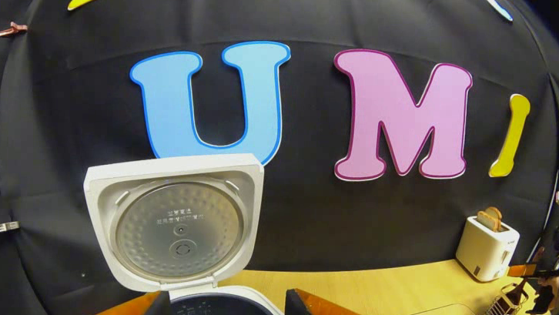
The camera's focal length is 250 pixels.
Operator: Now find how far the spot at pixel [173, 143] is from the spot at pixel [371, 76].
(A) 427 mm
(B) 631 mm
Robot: (A)
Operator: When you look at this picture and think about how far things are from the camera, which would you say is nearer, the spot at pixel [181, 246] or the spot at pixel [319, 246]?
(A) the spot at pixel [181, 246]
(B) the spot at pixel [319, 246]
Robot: (A)
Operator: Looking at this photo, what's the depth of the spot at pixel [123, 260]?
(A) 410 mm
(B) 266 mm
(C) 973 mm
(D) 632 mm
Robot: (B)
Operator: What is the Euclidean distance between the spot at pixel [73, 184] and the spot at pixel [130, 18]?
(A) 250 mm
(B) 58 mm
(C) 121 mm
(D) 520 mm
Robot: (D)
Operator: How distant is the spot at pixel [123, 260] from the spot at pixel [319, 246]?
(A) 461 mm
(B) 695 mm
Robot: (A)
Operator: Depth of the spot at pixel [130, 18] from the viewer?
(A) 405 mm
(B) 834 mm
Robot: (A)
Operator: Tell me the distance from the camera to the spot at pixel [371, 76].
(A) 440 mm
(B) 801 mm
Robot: (A)
